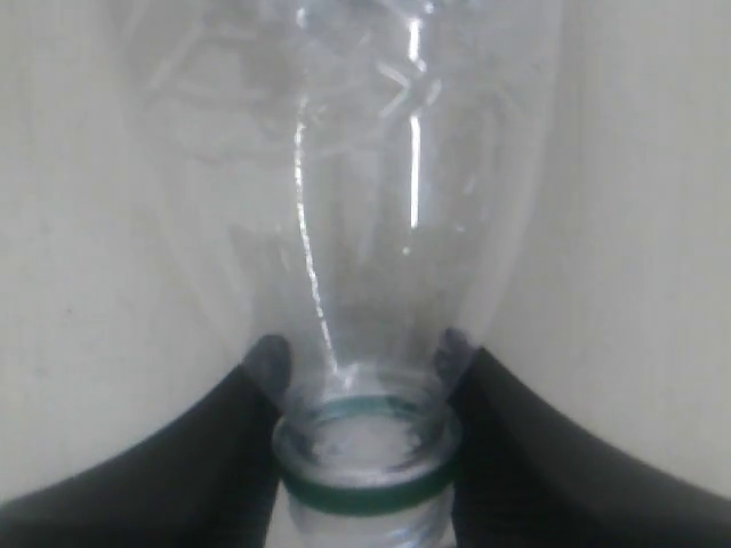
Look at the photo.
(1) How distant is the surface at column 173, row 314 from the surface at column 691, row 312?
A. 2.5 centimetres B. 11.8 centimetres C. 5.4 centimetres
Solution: B.
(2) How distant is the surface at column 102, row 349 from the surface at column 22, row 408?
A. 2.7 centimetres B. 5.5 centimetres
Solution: A.
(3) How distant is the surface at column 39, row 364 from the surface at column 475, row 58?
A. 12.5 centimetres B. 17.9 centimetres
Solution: A.
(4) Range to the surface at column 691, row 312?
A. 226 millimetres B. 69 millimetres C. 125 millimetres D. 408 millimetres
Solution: C.
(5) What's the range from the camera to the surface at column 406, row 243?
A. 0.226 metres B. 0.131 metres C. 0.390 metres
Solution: B.
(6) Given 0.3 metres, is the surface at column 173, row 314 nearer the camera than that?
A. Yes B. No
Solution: A.
